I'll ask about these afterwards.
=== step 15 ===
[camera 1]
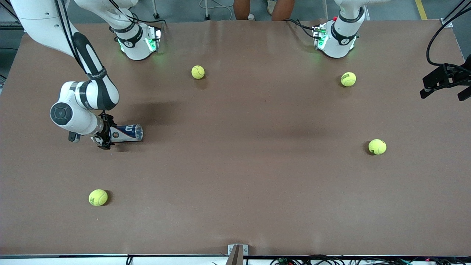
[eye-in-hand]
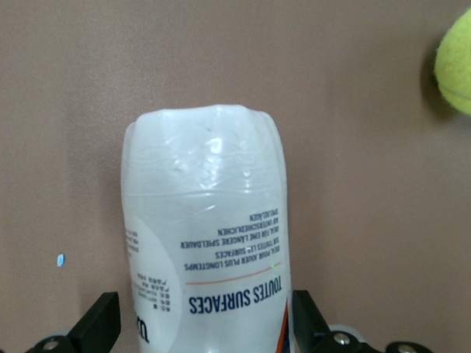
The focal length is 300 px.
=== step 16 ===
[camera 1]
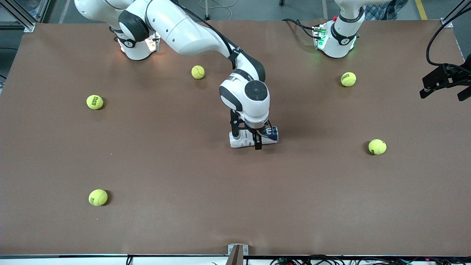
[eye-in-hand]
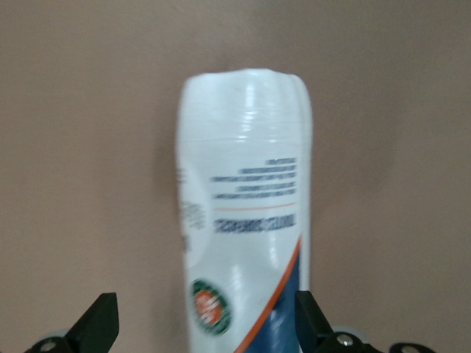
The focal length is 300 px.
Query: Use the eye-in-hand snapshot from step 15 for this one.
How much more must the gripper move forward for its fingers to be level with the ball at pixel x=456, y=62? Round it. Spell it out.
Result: One centimetre
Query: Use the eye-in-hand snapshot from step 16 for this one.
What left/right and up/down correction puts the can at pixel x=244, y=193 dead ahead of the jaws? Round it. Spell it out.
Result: Right: two centimetres, up: six centimetres
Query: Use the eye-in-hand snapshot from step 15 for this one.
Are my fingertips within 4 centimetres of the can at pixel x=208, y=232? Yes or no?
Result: No
